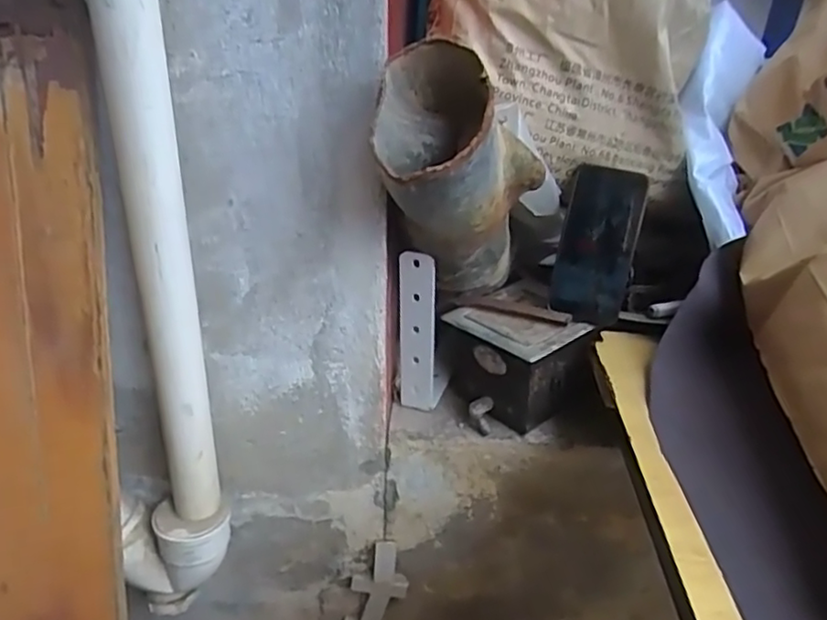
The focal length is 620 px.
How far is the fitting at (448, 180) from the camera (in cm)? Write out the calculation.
Opposite edges: (385, 64), (510, 268)
Actual size ~ 23.2 cm
Size in pixels = sqrt((510 - 385)**2 + (268 - 64)**2) = 239 px
Depth = focal length * actual size / size in pixels = 620 * 23.2 / 239 = 60.2 cm
